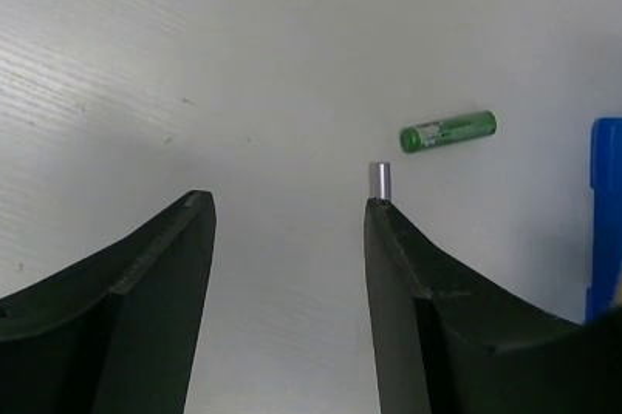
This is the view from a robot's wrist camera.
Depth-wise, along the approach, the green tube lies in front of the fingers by 19.4 cm.
